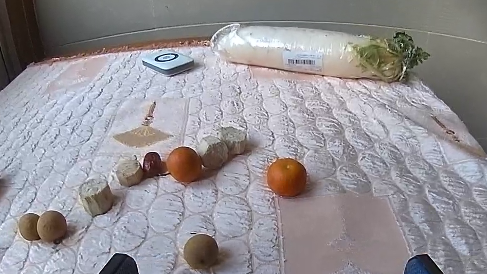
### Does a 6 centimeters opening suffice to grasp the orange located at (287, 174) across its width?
yes

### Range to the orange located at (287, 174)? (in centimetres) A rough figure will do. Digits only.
26

